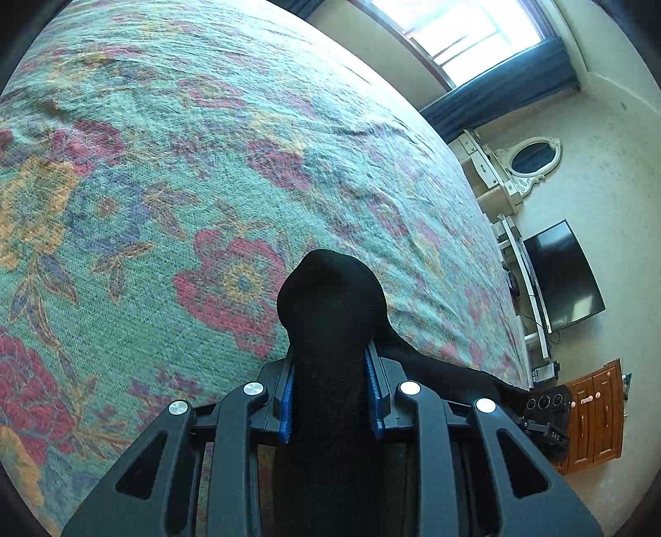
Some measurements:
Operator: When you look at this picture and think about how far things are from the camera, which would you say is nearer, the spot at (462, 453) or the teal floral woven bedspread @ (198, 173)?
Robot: spot at (462, 453)
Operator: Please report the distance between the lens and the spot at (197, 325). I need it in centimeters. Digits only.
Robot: 11.5
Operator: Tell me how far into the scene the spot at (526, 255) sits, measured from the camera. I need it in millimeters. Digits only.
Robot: 1633
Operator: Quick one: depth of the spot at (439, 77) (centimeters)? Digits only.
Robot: 202.0
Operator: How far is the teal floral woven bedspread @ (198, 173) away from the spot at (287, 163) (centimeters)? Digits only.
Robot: 9.0
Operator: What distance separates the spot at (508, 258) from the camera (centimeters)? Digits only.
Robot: 178.4
